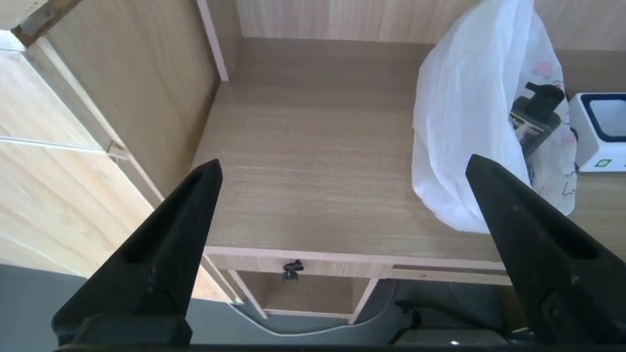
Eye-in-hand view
Q: Seen from the camera, which is farther off, the spot at (235, 235) or the bag at (490, 108)?
A: spot at (235, 235)
Q: When you look at this picture and think about how far things are from the camera, which would you say is nearer, the spot at (352, 21) or the spot at (610, 101)?
A: spot at (610, 101)
Q: From the camera, how far is the spot at (555, 38)? Answer in inches.
A: 24.5
Q: distance from camera to the spot at (47, 160)? Answer in inches.
A: 15.3
Q: Find the depth of the spot at (32, 95). Answer in inches.
A: 11.5
Q: Tell me how far into the scene the spot at (543, 93) sits, measured from the camera. Answer in inches.
A: 15.4
